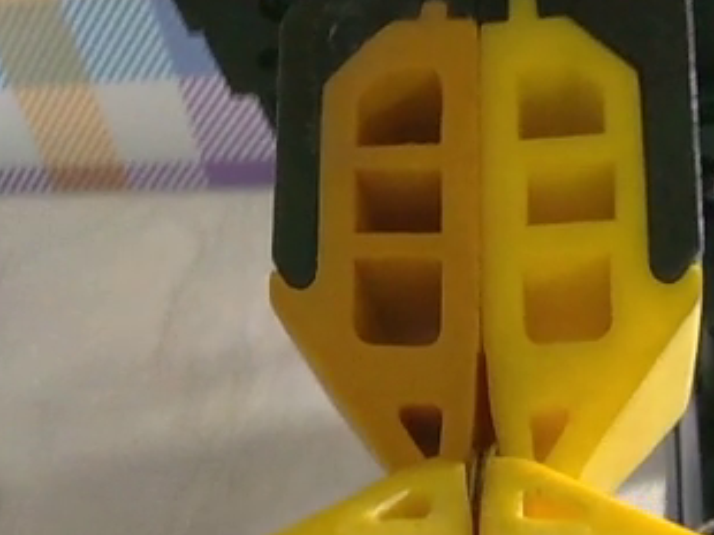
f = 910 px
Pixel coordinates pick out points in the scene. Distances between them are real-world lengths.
The segment joining the point at column 418, row 455 and the point at column 383, row 176 has a length of 0.032 meters.
The point at column 291, row 515 appears at a camera distance of 0.520 meters.
From the camera's viewpoint, the farther of the point at column 196, row 427 and the point at column 114, row 305 is the point at column 114, row 305.
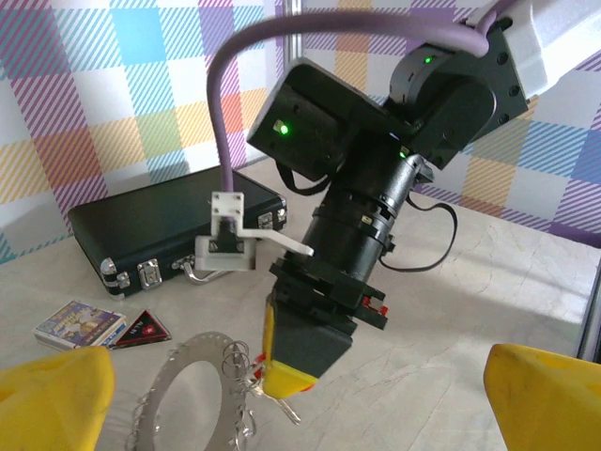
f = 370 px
The segment joining the point at column 446, row 68 and the point at column 349, row 379 has a length of 0.311 meters.
The point at column 446, row 68 appears at a camera distance of 0.218 meters.
From the camera's viewpoint, the farther of the point at column 308, row 201 and the point at column 177, row 326 is the point at column 308, row 201.
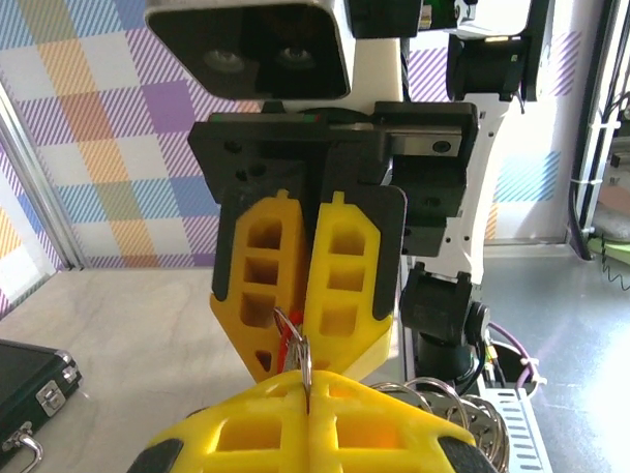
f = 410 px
The segment joining the point at column 40, row 414 and the point at column 367, row 413 has a length of 0.573 meters.
The point at column 151, row 114 appears at a camera distance of 0.742 meters.
From the camera's viewpoint, the farther of the point at column 207, row 21 and the point at column 533, row 142 is the point at column 533, row 142.
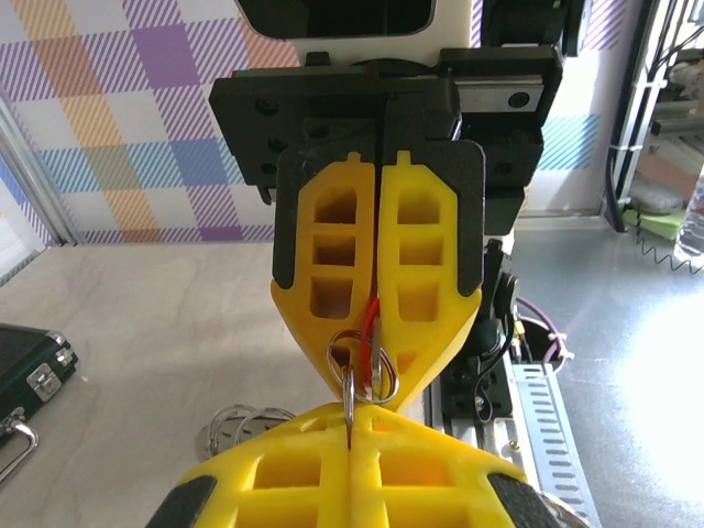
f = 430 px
The segment joining the point at column 301, row 436 and the point at column 183, row 305 has a length of 0.608 meters.
The point at column 183, row 305 appears at a camera distance of 0.637 meters.
From the camera's viewpoint, the farther of the point at column 549, row 305 and the point at column 301, row 436 is the point at column 549, row 305.
